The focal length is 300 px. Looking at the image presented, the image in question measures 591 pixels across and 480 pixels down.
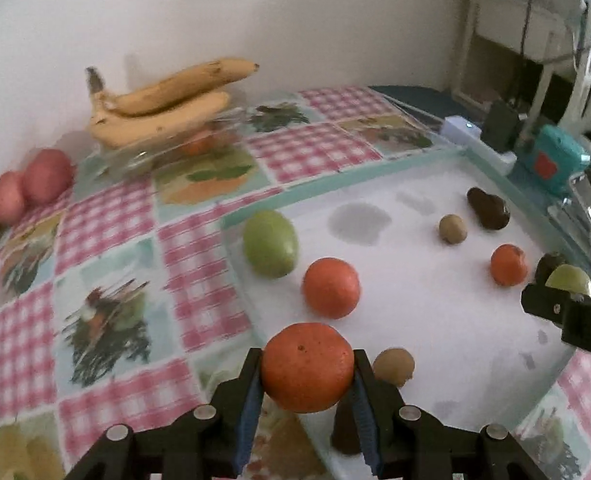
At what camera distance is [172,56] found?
35.4cm

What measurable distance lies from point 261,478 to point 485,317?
0.197 metres

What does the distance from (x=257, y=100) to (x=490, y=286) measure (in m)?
0.418

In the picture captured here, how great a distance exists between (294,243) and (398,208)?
11.9 centimetres

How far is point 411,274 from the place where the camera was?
217 mm

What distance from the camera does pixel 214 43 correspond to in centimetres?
36.6

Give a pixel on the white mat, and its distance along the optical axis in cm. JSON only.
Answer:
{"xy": [443, 306], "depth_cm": 19.8}

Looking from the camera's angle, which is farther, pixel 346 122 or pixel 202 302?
pixel 346 122

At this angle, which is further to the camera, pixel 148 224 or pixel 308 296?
pixel 148 224

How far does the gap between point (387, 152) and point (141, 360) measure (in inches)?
12.64

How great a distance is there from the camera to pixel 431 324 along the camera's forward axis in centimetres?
18.9

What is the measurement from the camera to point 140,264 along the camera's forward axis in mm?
230

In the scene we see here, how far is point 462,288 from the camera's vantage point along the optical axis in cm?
20.8

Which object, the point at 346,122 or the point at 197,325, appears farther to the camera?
the point at 346,122

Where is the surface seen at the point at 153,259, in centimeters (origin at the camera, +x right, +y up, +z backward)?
(-12.2, -1.3, -23.3)

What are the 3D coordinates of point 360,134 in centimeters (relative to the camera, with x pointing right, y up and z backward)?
(8.2, 13.9, -36.1)

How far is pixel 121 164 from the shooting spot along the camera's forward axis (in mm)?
283

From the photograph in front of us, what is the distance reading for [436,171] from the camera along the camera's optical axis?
0.982 ft
